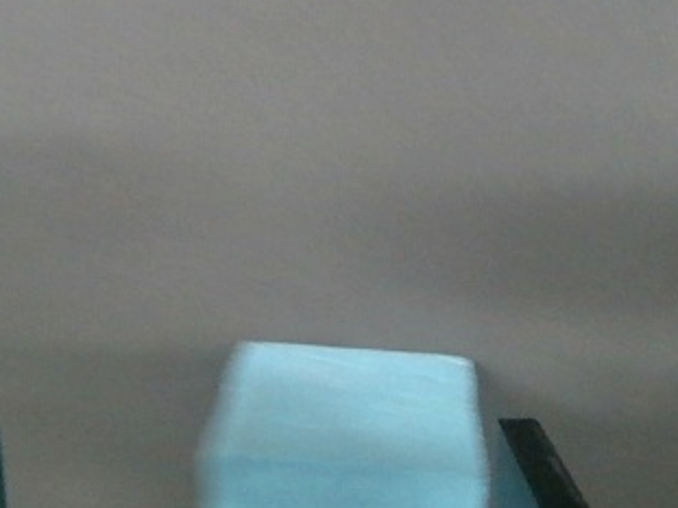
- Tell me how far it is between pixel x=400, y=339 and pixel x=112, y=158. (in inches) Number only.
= 4
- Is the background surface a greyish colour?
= Yes, the background surface is greyish.
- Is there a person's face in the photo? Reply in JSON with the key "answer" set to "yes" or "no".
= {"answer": "no"}
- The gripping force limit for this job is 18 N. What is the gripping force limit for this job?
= 18 N
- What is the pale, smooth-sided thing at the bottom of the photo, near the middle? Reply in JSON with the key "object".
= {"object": "light blue block"}
